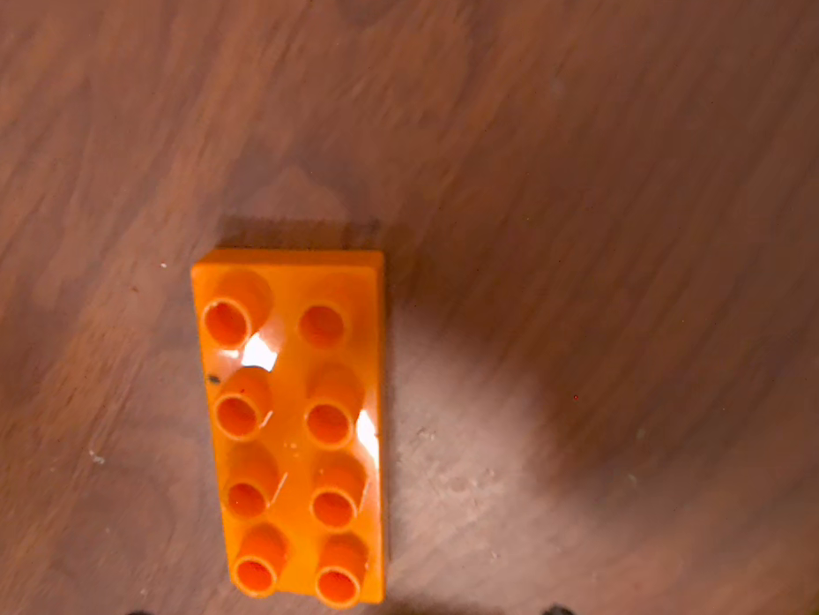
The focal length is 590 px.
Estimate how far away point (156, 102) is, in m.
0.101
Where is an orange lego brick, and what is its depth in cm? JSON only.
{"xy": [289, 307], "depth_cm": 9.6}
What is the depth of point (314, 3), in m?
0.091
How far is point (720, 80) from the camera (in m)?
0.084
